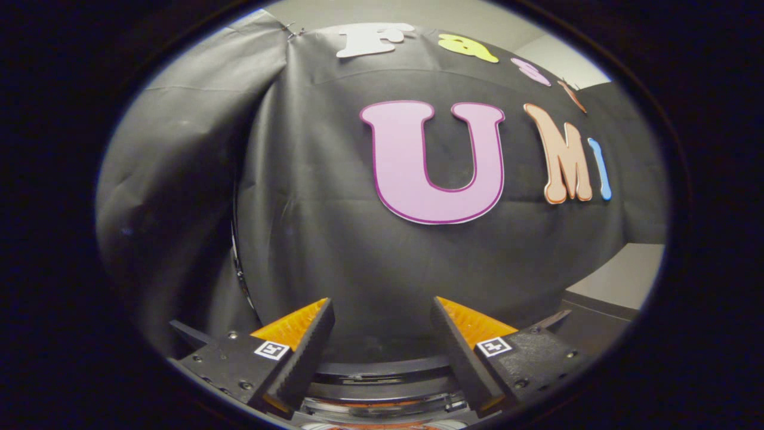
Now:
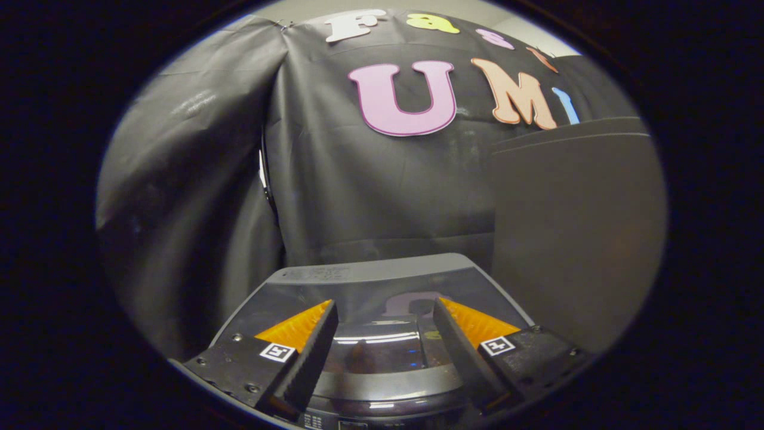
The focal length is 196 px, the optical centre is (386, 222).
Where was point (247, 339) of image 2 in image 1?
on the gripper
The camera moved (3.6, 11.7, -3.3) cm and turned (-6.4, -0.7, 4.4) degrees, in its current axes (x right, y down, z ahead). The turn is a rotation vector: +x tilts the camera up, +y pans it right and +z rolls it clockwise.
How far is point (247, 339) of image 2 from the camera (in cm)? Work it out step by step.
Same point in image 1: it moves with the camera, so can't triangulate
Depth by eye ≈ 6.2 cm
